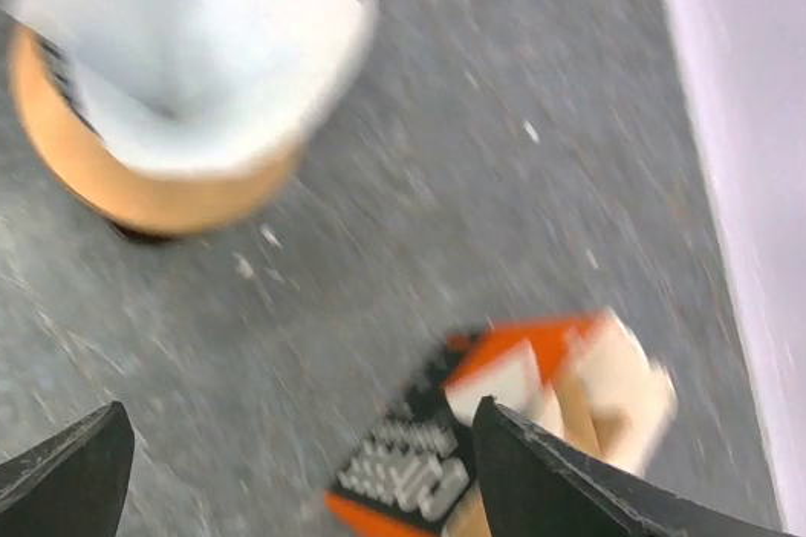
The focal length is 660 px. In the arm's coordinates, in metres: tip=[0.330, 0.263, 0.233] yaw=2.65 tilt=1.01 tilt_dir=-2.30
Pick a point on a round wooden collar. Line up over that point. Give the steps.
Round wooden collar: pixel (156, 207)
Where the gripper would land: (162, 404)
Offset right in the image ≈ -0.017 m
Offset up in the image ≈ 0.082 m
Image right, in the arm's axes = (cos(yaw), sin(yaw)) = (cos(2.65), sin(2.65)) = (-0.882, 0.472)
Image up, in the arm's axes = (-sin(yaw), cos(yaw)) = (-0.472, -0.882)
Move = offset right × image right + offset up × image up = -0.017 × (-0.882, 0.472) + 0.082 × (-0.472, -0.882) = (-0.024, -0.080) m
New position = tip + move = (0.330, 0.263) + (-0.024, -0.080) = (0.306, 0.183) m
Length of the move = √((-0.024)² + (-0.080)²) = 0.084 m
Lined up before the move (within 0.02 m)? 0.084 ≥ 0.02, so no
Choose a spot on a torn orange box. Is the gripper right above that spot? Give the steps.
Torn orange box: pixel (615, 418)
Where the gripper would land: (162, 404)
Offset right in the image ≈ 0.206 m
Offset up in the image ≈ -0.006 m
Image right, in the arm's axes = (cos(yaw), sin(yaw)) = (cos(2.65), sin(2.65)) = (-0.882, 0.472)
Image up, in the arm's axes = (-sin(yaw), cos(yaw)) = (-0.472, -0.882)
Move = offset right × image right + offset up × image up = 0.206 × (-0.882, 0.472) + (-0.006) × (-0.472, -0.882) = (-0.179, 0.103) m
New position = tip + move = (0.330, 0.263) + (-0.179, 0.103) = (0.151, 0.366) m
Length of the move = √((-0.179)² + 0.103²) = 0.207 m
Lined up (within 0.02 m)? 0.207 ≥ 0.02, so no
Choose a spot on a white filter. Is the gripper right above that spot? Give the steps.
White filter: pixel (214, 57)
Where the gripper would land: (162, 404)
Offset right in the image ≈ 0.002 m
Offset up in the image ≈ 0.137 m
Image right, in the arm's axes = (cos(yaw), sin(yaw)) = (cos(2.65), sin(2.65)) = (-0.882, 0.472)
Image up, in the arm's axes = (-sin(yaw), cos(yaw)) = (-0.472, -0.882)
Move = offset right × image right + offset up × image up = 0.002 × (-0.882, 0.472) + 0.137 × (-0.472, -0.882) = (-0.066, -0.120) m
New position = tip + move = (0.330, 0.263) + (-0.066, -0.120) = (0.264, 0.143) m
Length of the move = √((-0.066)² + (-0.120)²) = 0.137 m
Lined up (within 0.02 m)? 0.137 ≥ 0.02, so no
